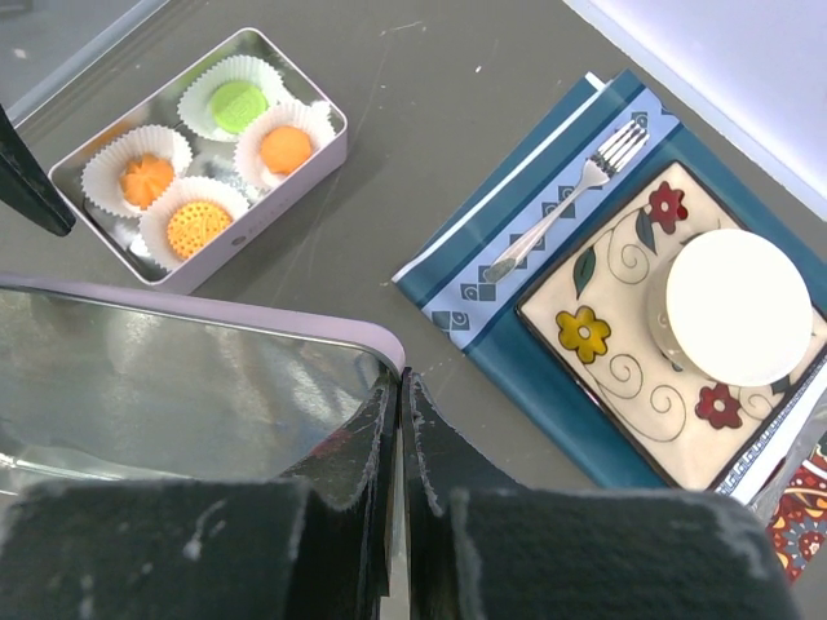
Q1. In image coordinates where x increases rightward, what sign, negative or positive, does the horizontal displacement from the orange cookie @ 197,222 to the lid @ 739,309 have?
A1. positive

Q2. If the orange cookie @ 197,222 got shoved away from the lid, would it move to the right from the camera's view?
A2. no

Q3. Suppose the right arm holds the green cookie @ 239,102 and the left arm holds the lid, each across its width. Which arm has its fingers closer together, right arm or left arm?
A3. right arm

